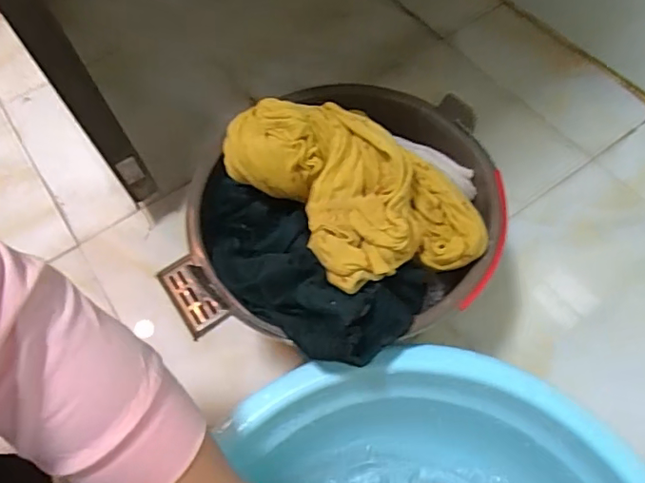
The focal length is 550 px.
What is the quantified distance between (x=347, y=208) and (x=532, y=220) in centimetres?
32.3

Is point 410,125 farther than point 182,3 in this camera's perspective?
No

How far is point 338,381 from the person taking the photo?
16.89 inches

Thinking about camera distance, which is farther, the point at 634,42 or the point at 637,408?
the point at 634,42

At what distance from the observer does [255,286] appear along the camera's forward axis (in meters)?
0.418

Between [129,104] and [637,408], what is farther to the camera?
[129,104]

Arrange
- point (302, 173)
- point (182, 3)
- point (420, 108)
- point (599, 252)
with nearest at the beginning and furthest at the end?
point (302, 173) → point (420, 108) → point (599, 252) → point (182, 3)

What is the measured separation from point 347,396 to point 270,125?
22.5 centimetres

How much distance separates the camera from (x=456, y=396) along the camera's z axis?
438 mm

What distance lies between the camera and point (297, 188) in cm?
43.1

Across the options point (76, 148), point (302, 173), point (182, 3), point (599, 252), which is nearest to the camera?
point (302, 173)

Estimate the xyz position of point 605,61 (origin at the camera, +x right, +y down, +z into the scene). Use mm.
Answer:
(378, -240, 710)

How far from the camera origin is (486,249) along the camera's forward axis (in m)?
0.440

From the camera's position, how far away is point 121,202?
2.327ft

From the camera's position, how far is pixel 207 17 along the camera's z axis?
0.832 m

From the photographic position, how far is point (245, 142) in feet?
1.346

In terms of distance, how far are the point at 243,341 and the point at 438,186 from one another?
0.298 metres

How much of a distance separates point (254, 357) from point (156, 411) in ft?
1.010

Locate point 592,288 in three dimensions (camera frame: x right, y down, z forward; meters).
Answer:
(0.308, 0.054, 0.607)

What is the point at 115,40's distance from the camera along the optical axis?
861 mm

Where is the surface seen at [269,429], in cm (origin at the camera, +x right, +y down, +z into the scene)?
(-4.1, 14.8, 43.0)

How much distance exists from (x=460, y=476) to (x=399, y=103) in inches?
14.26

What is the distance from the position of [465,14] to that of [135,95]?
54.5cm
